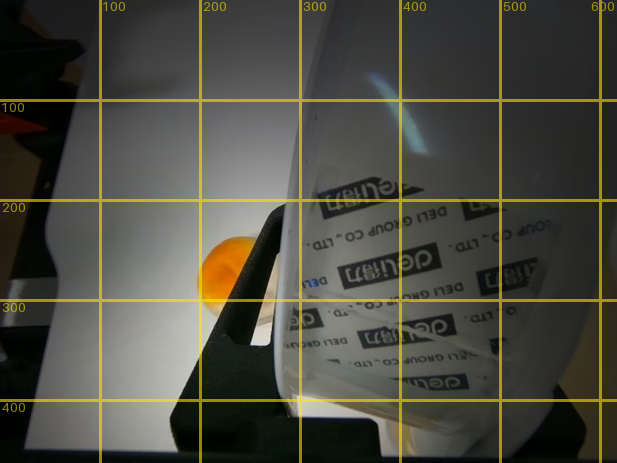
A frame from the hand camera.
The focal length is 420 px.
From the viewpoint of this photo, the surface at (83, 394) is 30.1 cm away.
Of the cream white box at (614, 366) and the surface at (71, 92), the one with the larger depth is the surface at (71, 92).
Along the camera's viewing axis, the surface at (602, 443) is 24.3 cm out.
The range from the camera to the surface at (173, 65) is 40.0 cm.
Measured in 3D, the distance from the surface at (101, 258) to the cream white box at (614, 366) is 37.4 cm.
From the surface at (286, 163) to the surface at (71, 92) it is 23.2 cm.
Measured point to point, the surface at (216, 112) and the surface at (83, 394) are 24.7 cm apart.
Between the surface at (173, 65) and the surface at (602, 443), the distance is 44.5 cm.
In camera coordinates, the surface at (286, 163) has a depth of 34.1 cm.
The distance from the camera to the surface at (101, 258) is 33.8 cm.
